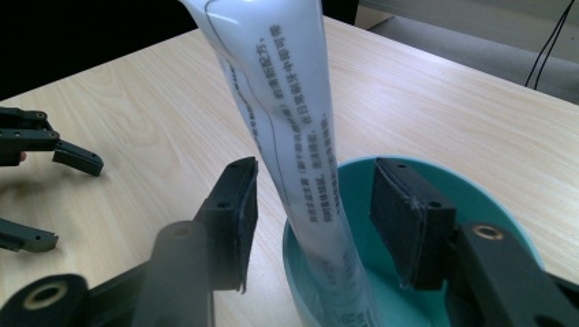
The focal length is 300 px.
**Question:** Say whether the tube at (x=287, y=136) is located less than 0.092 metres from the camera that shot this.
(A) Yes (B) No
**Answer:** A

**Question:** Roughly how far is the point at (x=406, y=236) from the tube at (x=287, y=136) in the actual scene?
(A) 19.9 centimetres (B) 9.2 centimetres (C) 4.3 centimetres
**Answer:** C

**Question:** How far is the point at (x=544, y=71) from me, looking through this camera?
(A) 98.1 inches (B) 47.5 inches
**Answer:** B

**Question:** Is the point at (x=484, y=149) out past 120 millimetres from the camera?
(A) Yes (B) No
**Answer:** A

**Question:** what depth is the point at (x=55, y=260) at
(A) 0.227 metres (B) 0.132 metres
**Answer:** A

